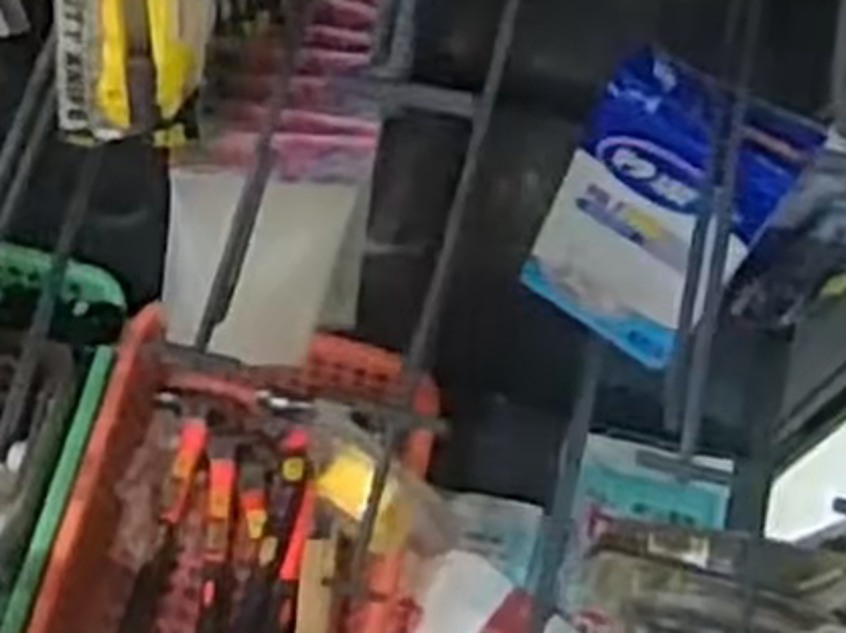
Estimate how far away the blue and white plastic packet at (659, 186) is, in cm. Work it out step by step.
Opposite edges: (771, 109), (611, 346)
True span ~ 15.1 cm
Span in the image = sqrt((771 - 611)**2 + (346 - 109)**2) = 286 px
Focal length ~ 1490 px
Distance = focal length * true span / span in the image = 1490 * 15.1 / 286 = 78.7 cm
